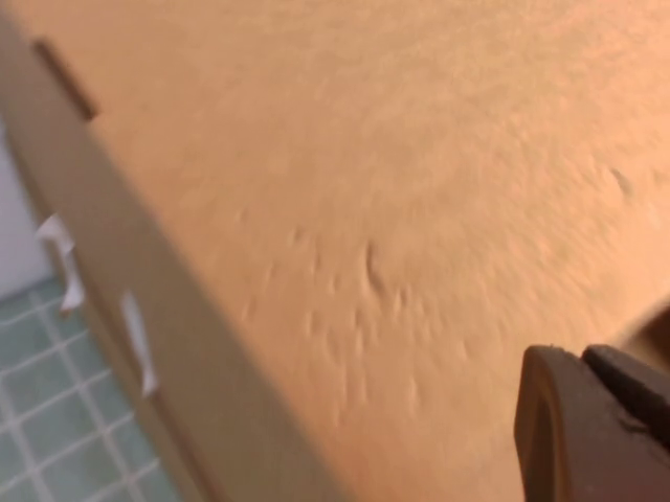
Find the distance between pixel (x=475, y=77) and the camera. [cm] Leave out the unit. 22.3
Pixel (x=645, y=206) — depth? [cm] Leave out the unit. 19.1
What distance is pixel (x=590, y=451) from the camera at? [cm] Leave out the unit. 7.4
